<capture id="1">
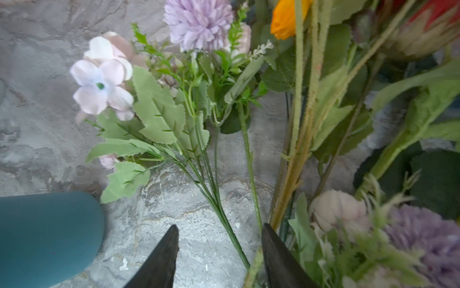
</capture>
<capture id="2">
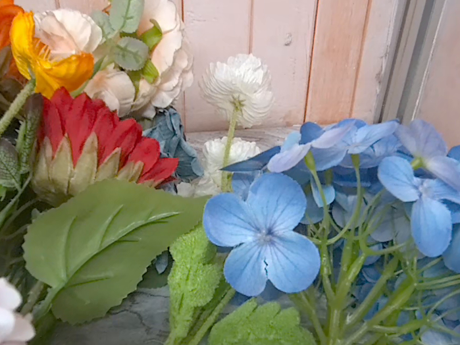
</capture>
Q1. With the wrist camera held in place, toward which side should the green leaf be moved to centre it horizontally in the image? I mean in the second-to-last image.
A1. right

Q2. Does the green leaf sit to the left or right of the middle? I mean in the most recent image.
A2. left

